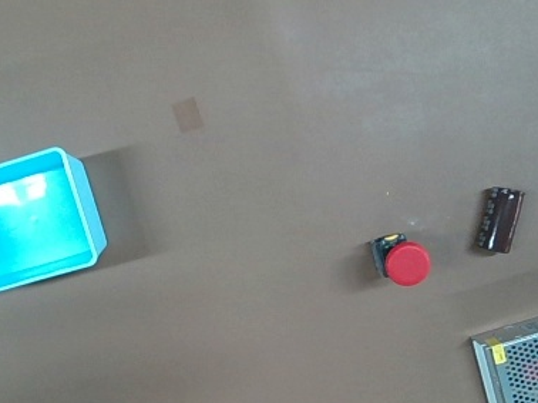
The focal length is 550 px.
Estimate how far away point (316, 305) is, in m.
0.56
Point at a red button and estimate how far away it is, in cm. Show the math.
Position in the image: (406, 259)
Edges: (392, 279), (423, 248)
Span in pixels = √((423 − 392)² + (279 − 248)²) = 44 px
Physical span ≈ 3.8 cm
Depth = focal length × physical span / span in pixels = 550 × 3.8 / 44 = 47.5 cm
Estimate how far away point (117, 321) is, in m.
0.57
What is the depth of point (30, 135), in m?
0.55
